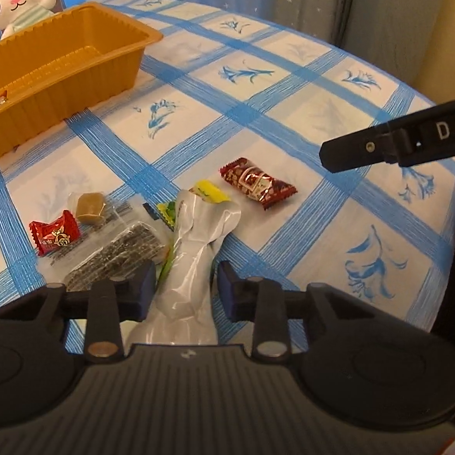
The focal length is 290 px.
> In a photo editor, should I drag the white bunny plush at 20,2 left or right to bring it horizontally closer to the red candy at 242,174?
right
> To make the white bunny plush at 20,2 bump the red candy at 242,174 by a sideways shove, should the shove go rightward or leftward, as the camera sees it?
rightward
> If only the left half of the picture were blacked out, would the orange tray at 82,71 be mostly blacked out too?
yes
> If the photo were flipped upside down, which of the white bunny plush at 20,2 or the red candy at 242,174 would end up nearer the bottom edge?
the white bunny plush
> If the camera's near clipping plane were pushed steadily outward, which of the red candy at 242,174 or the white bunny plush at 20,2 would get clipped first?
the red candy
